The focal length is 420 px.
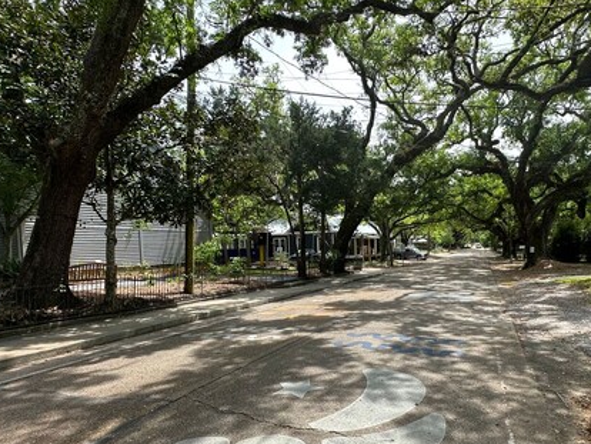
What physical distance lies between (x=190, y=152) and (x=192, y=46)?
299 cm

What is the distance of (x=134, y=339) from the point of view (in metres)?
8.62

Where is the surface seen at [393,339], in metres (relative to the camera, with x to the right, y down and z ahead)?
(1.79, 2.14, 7.30)

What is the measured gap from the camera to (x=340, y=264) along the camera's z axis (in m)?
23.8

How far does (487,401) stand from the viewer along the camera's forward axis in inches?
166

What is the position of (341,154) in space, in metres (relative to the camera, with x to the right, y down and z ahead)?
(2.20, -2.93, 19.33)

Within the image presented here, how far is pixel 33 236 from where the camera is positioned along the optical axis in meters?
10.8

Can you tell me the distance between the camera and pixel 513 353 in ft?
20.3

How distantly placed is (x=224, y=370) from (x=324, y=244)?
1747 cm

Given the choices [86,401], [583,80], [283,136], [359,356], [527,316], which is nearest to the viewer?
[86,401]

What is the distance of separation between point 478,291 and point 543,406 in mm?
11717

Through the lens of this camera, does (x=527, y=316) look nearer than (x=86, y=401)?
No

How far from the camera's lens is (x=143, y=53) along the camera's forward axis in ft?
40.7

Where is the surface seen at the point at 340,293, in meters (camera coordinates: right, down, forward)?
(1.74, 2.73, 15.56)

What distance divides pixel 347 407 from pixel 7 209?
57.5 feet

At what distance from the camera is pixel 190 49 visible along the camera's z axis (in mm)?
13340

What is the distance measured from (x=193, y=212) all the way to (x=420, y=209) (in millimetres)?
28118

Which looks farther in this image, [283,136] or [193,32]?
[283,136]

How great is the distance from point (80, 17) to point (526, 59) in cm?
1685

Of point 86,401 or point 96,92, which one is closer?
point 86,401

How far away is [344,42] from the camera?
21.0m

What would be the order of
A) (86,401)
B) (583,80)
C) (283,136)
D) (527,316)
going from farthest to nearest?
1. (283,136)
2. (583,80)
3. (527,316)
4. (86,401)

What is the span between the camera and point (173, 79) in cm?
1163
